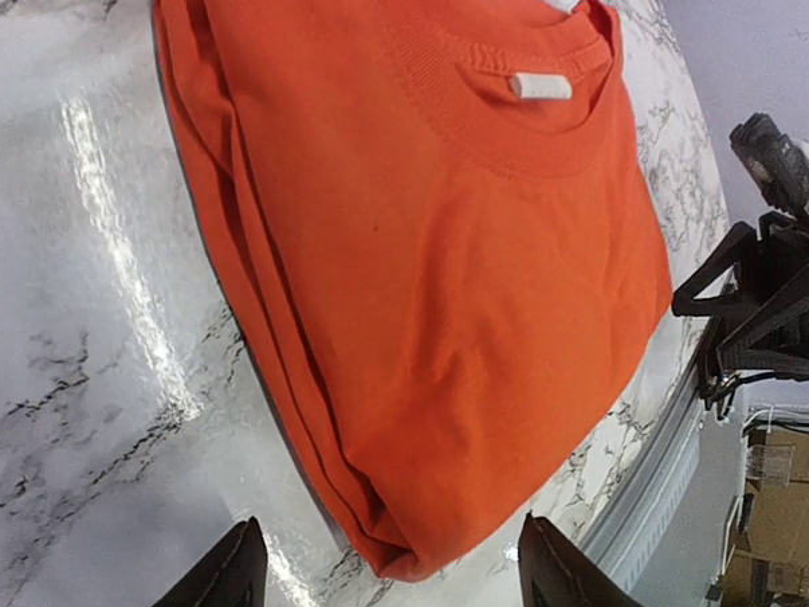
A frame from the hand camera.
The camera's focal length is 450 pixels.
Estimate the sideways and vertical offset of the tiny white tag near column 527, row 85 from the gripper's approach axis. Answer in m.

right: 0.051 m, up: 0.101 m

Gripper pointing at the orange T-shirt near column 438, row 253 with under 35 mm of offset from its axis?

no

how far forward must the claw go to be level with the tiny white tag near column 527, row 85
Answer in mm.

108 mm

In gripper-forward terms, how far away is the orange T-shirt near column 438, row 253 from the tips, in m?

0.056 m

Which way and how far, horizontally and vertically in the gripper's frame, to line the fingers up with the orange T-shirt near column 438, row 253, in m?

right: 0.013 m, up: 0.050 m

